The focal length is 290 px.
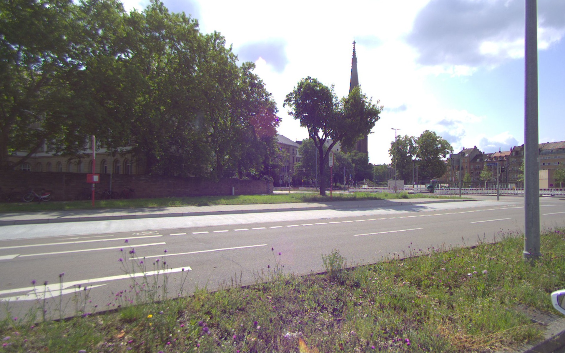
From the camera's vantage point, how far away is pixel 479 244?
5986mm

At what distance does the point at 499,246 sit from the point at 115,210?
46.9ft

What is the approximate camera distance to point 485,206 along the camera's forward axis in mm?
18007

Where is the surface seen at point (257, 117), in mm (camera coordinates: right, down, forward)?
(-3625, -8012, 39297)

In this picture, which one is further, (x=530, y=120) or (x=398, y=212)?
(x=398, y=212)

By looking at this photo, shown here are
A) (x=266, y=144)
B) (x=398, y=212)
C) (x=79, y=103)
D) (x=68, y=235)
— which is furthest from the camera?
(x=266, y=144)

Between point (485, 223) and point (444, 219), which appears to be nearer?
point (485, 223)

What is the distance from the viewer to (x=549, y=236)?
6.64 m

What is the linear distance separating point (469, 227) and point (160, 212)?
1232 centimetres

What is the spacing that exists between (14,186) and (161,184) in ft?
39.3

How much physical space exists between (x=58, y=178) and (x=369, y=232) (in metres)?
25.9

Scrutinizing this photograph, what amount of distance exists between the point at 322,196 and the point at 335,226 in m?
11.8

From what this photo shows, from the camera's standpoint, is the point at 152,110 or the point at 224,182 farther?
the point at 224,182

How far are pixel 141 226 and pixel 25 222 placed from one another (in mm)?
4663

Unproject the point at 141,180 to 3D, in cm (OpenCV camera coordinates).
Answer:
(-1452, 22, 2944)

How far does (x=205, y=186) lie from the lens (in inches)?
1459

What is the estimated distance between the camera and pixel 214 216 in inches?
512

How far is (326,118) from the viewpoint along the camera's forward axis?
28190mm

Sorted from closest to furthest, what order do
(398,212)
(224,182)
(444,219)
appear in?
(444,219), (398,212), (224,182)

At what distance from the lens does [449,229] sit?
900 centimetres

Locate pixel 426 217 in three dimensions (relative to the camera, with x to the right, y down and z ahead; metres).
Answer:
(6.07, 1.62, 12.43)

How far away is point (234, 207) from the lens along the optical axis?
15300 millimetres

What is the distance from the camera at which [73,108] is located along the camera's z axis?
61.1 ft
